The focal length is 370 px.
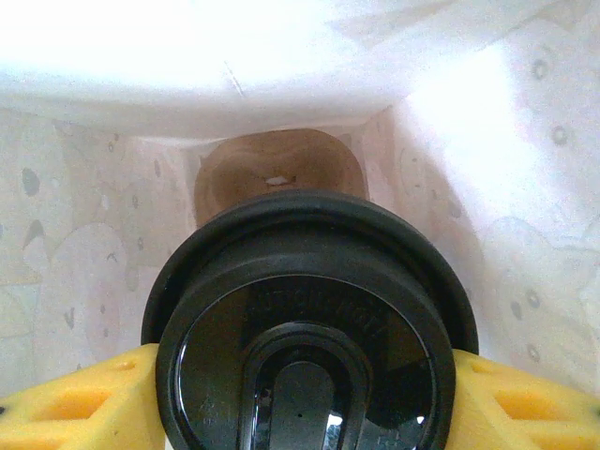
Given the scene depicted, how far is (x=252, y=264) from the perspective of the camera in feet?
0.232

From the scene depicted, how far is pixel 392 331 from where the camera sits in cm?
7.4

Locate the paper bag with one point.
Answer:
(525, 235)

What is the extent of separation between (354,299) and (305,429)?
31mm

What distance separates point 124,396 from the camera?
7.0 cm

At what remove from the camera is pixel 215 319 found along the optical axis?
2.95 inches

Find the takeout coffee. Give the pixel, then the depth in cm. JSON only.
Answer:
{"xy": [305, 328], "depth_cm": 7.3}

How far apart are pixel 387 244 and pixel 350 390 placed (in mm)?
32

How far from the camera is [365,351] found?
0.075 metres

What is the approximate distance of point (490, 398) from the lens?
68mm

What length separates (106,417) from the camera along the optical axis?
64mm

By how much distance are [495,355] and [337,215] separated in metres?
0.070

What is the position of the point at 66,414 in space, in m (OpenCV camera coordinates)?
(-0.045, 0.036, 0.070)

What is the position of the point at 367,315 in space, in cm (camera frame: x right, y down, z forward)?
(1.3, 1.7, 7.4)

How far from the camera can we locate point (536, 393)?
0.231 feet
